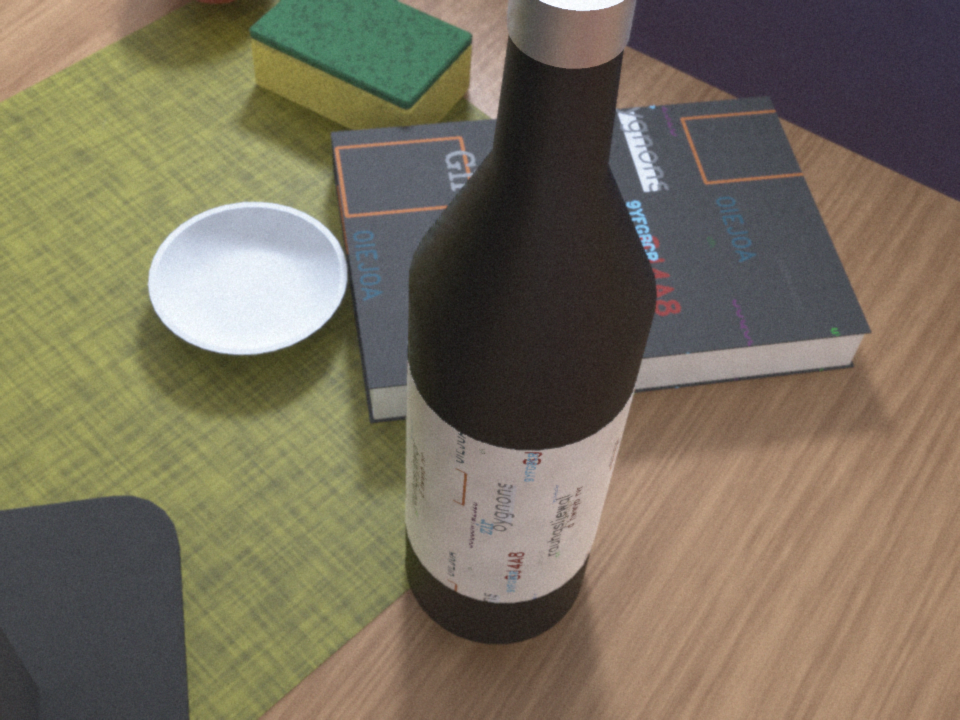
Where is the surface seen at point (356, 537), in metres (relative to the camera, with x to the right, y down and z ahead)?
(-0.053, 0.076, 0.542)

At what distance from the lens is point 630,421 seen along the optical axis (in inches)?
23.02

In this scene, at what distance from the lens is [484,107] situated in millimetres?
701

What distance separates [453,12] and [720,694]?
426 mm

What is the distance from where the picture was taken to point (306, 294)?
2.006ft

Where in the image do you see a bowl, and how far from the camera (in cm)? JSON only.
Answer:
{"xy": [247, 278], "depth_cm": 61.6}

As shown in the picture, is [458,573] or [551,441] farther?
[458,573]

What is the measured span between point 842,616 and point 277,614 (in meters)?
0.235

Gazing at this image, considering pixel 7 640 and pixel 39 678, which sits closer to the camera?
pixel 7 640

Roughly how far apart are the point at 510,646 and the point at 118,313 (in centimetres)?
24.6

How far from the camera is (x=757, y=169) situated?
64.3 cm

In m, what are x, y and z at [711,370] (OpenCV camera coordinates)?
(0.108, 0.005, 0.592)

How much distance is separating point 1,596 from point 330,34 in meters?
0.331

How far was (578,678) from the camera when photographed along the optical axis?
511 millimetres

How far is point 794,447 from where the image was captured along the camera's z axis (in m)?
0.581

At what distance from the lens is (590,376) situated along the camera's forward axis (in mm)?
369

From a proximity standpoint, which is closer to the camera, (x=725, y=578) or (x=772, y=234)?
(x=725, y=578)

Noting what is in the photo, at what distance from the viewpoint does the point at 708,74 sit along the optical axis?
0.912 metres
